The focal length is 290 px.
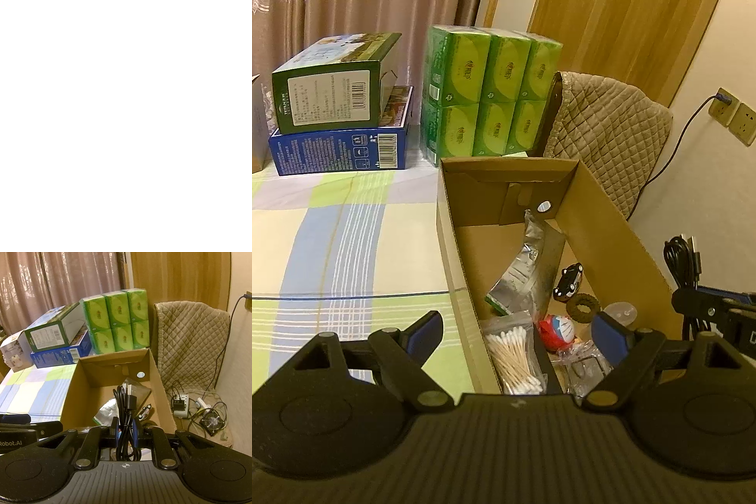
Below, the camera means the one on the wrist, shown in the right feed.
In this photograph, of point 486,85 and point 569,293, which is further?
point 486,85

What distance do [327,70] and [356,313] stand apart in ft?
1.22

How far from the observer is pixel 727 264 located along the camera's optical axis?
59.8 cm

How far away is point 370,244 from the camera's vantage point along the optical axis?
400mm

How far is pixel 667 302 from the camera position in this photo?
282mm

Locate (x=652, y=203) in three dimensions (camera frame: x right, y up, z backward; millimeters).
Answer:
(490, 160, -856)

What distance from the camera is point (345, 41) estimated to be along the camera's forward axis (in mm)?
407

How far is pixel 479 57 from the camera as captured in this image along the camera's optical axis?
401 millimetres

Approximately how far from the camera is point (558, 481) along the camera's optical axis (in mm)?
38

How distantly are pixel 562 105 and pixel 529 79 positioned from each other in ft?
0.46

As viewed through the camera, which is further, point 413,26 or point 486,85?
point 413,26

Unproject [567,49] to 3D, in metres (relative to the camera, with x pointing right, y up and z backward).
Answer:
(0.142, 0.474, -0.545)

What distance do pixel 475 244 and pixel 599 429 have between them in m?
0.40

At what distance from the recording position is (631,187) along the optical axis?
85.0 centimetres

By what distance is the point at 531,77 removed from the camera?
485 millimetres

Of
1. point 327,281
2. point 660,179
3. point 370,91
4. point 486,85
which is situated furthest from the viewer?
point 660,179

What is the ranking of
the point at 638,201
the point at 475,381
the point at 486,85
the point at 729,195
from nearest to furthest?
the point at 475,381, the point at 486,85, the point at 729,195, the point at 638,201

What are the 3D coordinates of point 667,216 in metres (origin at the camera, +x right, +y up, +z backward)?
(0.512, 0.110, -0.800)

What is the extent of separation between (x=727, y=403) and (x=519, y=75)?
21.96 inches

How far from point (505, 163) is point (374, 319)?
0.875ft

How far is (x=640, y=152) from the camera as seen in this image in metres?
0.76

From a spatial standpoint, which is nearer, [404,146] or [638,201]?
[404,146]

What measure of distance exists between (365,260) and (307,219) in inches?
5.75
